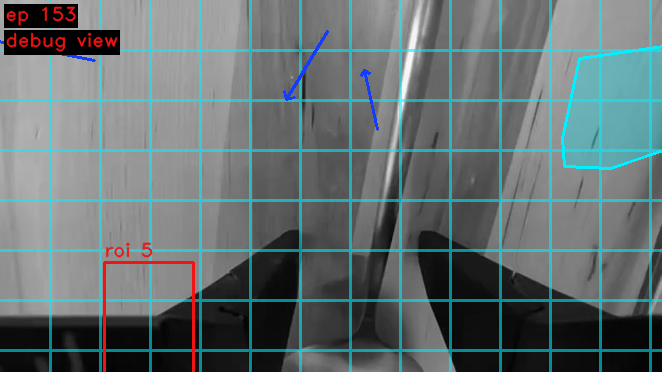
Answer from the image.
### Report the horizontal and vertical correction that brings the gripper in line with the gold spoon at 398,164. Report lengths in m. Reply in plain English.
0.009 meters to the right and 0.028 meters up in the end effector's frame.

